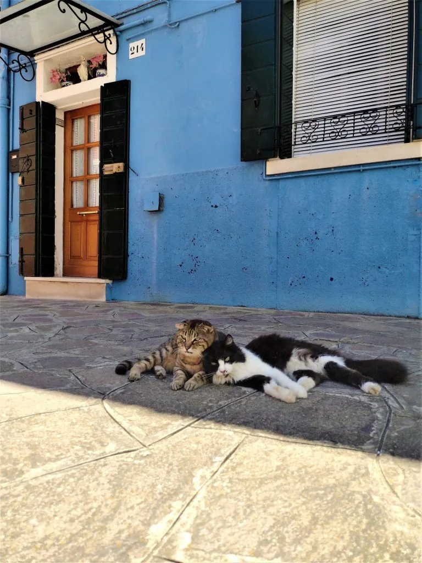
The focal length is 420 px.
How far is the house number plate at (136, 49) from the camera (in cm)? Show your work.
Endpoints: (144, 38), (129, 59)
Physical size ≈ 40.3 cm
Apparent size = √((144 - 129)² + (59 - 38)²) = 26 px
Distance from the camera = focal length · physical size / apparent size = 420 · 40.3 / 26 = 651.0 cm
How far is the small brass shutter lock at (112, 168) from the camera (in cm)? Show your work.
Endpoints: (102, 169), (124, 167)
Physical size ≈ 37.2 cm
Apparent size = √((124 - 102)² + (169 - 167)²) = 22 px
Distance from the camera = focal length · physical size / apparent size = 420 · 37.2 / 22 = 710.2 cm
